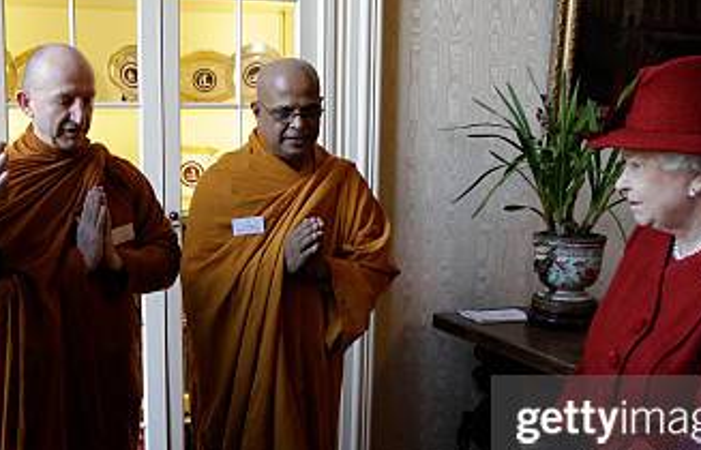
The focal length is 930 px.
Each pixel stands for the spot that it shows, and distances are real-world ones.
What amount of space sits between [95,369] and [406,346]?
4.40ft

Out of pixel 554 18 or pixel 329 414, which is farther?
pixel 554 18

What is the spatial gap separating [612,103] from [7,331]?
7.46 feet

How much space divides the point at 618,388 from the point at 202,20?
6.46ft

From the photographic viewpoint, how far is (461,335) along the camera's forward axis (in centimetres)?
317

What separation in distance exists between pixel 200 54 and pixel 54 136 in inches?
37.0

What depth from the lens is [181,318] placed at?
3101 millimetres

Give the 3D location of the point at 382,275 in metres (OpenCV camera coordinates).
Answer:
(0.09, 0.15, 2.68)

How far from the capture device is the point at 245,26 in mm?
3200

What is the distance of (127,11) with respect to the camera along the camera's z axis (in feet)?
9.96

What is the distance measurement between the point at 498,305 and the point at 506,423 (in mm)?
497

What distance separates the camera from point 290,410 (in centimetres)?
257

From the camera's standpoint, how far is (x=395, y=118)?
3272mm

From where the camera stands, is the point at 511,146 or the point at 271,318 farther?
the point at 511,146

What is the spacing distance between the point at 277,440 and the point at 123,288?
0.61 m

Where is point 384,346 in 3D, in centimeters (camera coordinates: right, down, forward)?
(13, 44, 338)

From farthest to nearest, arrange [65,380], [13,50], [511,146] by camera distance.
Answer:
[511,146], [13,50], [65,380]

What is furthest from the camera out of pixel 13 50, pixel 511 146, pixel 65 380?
pixel 511 146

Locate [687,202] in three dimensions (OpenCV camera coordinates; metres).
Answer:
(0.64, -0.04, 1.75)

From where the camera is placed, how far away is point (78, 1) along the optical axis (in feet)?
9.78

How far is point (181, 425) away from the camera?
3.14 metres

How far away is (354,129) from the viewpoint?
3185mm

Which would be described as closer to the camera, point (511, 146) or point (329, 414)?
point (329, 414)
